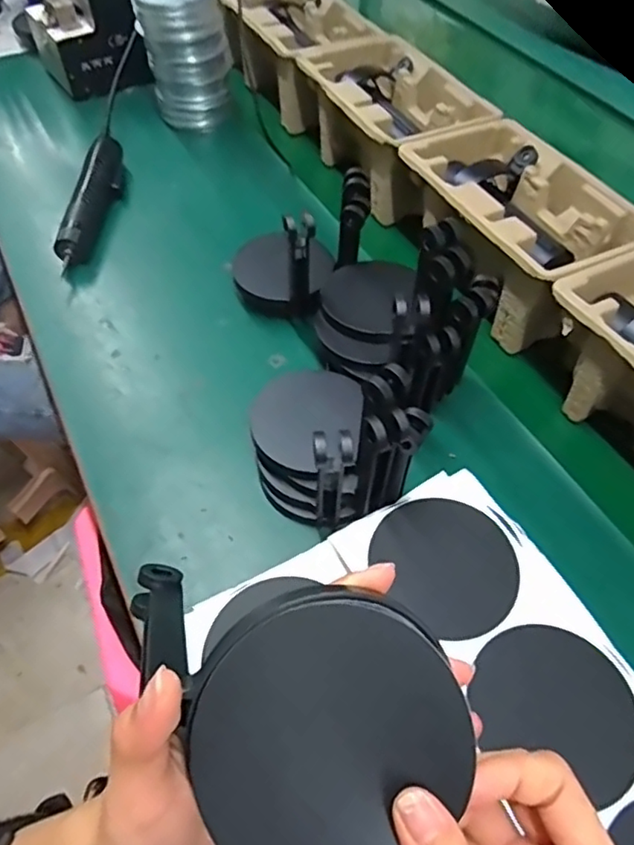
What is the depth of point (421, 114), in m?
0.648
